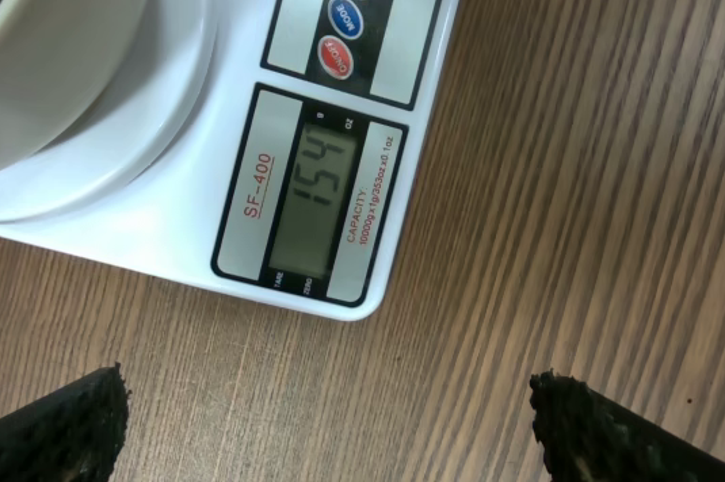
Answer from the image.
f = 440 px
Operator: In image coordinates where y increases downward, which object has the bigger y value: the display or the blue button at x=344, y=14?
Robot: the display
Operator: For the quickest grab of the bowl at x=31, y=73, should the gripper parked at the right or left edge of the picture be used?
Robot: left
